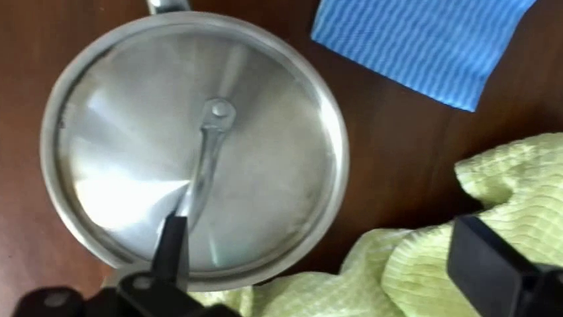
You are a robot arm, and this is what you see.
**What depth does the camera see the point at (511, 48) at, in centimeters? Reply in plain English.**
Roughly 39.1 centimeters from the viewpoint.

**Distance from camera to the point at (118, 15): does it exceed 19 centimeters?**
Yes

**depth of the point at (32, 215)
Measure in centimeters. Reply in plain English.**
It's roughly 39.2 centimeters from the lens.

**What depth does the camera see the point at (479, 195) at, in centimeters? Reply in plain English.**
Approximately 40.0 centimeters.

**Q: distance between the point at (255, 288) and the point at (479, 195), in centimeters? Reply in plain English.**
Just about 20.0 centimeters.

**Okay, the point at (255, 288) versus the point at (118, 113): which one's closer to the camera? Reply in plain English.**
That would be the point at (118, 113).

